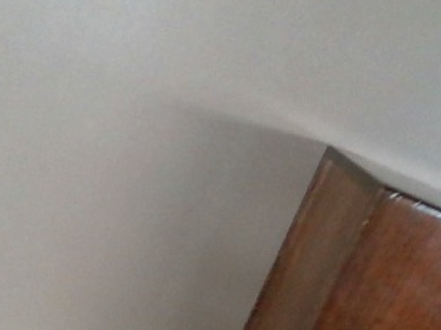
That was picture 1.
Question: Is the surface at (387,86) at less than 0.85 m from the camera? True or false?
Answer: True

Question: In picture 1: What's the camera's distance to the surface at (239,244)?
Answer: 0.611 m

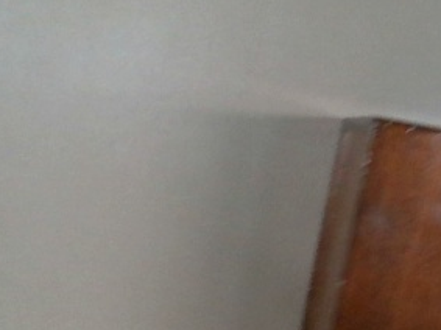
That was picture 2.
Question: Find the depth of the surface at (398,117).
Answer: 0.597 m

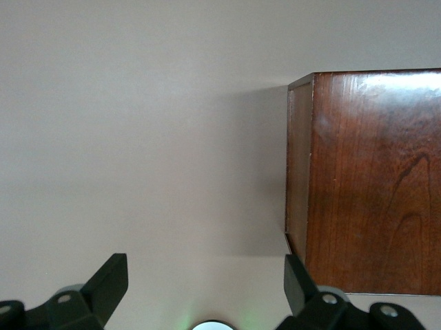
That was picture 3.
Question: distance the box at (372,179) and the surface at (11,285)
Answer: 0.926 m

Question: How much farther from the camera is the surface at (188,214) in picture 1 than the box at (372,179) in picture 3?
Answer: 0.222 m

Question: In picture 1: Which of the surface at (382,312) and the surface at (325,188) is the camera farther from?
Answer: The surface at (325,188)

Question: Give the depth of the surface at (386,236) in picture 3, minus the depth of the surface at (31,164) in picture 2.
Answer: -0.238 m

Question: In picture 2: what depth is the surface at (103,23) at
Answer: 0.623 m

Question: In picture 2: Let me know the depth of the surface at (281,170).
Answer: 0.613 m

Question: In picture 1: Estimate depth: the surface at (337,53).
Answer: 0.584 m

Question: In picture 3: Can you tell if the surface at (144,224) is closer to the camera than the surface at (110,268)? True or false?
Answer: False

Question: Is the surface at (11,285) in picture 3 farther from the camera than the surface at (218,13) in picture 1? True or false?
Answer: True

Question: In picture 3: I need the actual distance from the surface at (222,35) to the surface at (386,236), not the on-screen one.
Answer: 0.481 m

